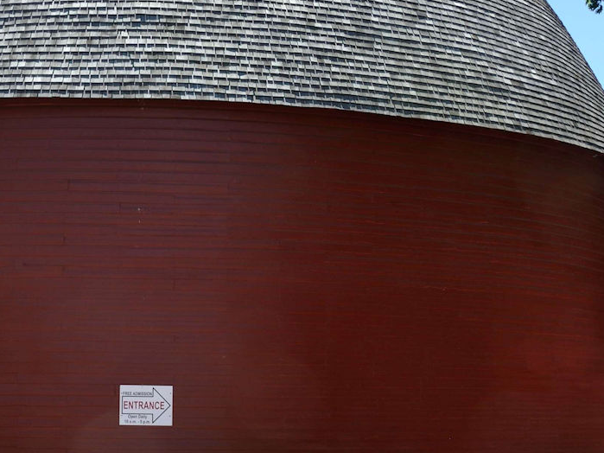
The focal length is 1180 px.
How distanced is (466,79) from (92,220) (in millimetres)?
5071

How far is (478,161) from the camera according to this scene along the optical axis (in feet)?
48.6

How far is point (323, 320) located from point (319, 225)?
1.10 metres

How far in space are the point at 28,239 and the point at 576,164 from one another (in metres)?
7.56

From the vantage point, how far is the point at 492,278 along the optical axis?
14.8m

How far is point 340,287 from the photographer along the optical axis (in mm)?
13724

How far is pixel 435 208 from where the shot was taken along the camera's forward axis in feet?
47.2

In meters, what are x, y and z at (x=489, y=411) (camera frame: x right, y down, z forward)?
(2.26, 2.25, 14.59)

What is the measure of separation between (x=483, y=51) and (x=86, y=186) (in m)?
5.67

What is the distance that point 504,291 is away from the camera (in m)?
14.9

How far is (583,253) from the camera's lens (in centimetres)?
1632

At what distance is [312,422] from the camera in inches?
528

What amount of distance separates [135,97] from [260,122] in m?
1.50

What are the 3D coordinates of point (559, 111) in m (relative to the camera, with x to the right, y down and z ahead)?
(3.37, -1.51, 15.90)

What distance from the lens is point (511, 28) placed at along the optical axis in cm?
1664

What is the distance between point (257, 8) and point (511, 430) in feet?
19.9

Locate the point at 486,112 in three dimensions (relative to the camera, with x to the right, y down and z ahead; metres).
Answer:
(2.24, -1.40, 14.71)

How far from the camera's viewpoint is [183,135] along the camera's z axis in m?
13.3
